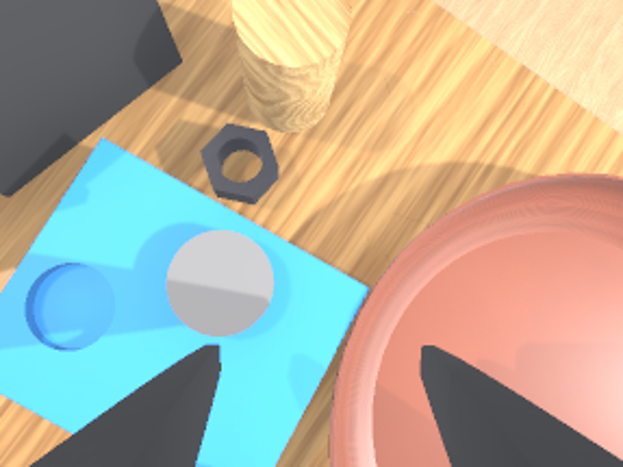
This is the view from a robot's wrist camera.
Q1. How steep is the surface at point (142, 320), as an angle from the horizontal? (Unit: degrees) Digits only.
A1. 0

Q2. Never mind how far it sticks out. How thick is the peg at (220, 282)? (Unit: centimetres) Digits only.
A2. 3

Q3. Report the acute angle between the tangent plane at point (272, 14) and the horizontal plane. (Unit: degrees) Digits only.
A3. 0

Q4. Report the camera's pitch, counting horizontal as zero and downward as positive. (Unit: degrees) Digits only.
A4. 81

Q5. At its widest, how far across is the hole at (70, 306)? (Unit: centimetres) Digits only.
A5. 3

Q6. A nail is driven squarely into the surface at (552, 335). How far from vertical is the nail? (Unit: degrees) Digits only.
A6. 0

